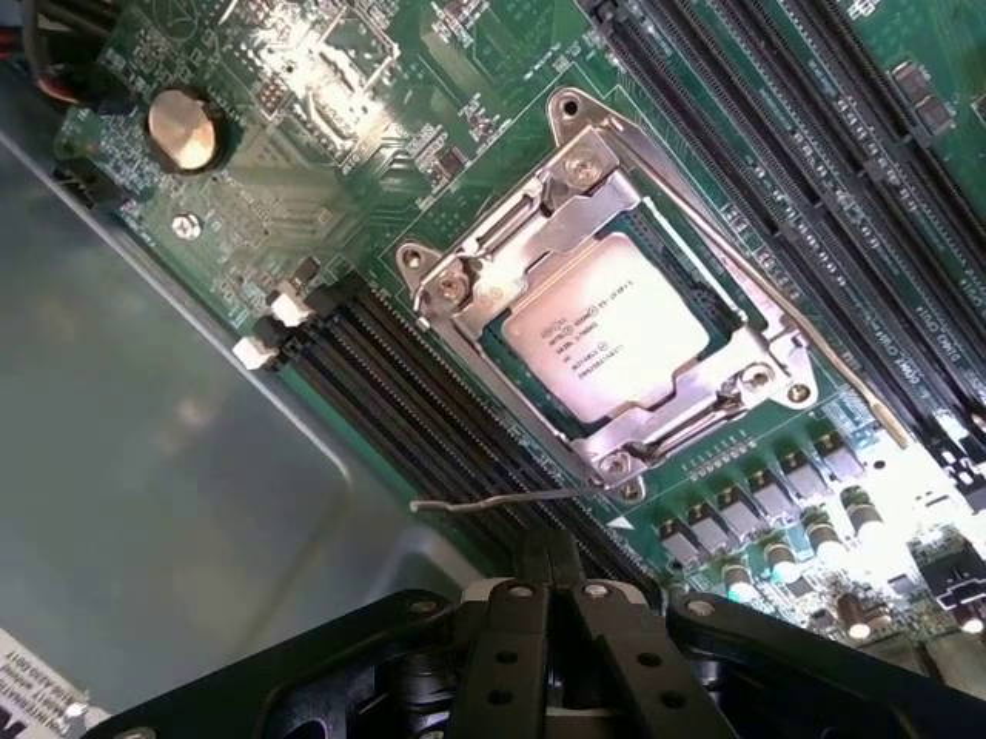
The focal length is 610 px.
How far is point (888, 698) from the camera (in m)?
0.075
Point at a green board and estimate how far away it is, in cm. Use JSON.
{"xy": [387, 91], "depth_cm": 14.9}
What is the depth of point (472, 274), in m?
0.160
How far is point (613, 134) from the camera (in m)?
0.138
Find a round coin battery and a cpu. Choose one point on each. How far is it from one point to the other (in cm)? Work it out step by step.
Round coin battery: at (182, 128), depth ≈ 15.9 cm
Cpu: at (604, 339), depth ≈ 15.7 cm
Difference across the image ≈ 12.4 cm
Depth difference = 15.9 - 15.7 = 0.2 cm
Straight-line distance = √(difference across the image² + depth difference²) = √(12.4² + 0.2²) = 12.4 cm
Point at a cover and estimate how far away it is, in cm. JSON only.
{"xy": [592, 194], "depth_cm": 14.3}
